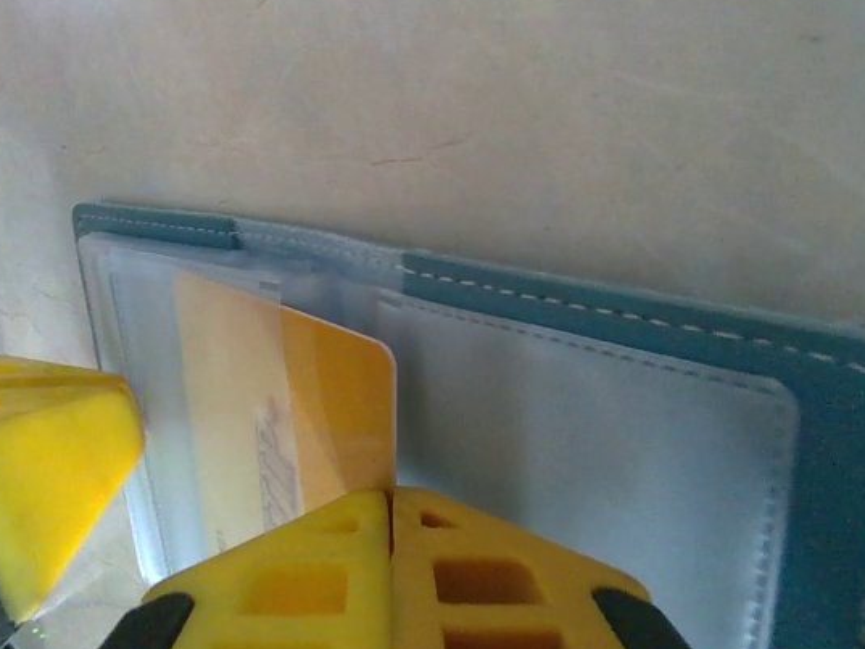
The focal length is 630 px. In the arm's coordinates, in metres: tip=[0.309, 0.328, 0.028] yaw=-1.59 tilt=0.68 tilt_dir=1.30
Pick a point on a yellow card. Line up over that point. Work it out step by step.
Yellow card: at (289, 390)
Going straight down, the gripper lands at: (429, 492)
Gap right in the image ≈ -0.024 m
Gap up in the image ≈ 0.015 m
Image right, in the arm's axes = (cos(yaw), sin(yaw)) = (cos(-1.59), sin(-1.59)) = (-0.019, -1.000)
Image up, in the arm's axes = (-sin(yaw), cos(yaw)) = (1.000, -0.019)
Move = gap right × image right + gap up × image up = -0.024 × (-0.019, -1.000) + 0.015 × (1.000, -0.019) = (0.015, 0.024) m
Goal = tip + move = (0.309, 0.328) + (0.015, 0.024) = (0.324, 0.352) m
Length of the move = √(0.015² + 0.024²) = 0.028 m
Lined up before the move (within 0.02 m)? 0.028 ≥ 0.02, so no
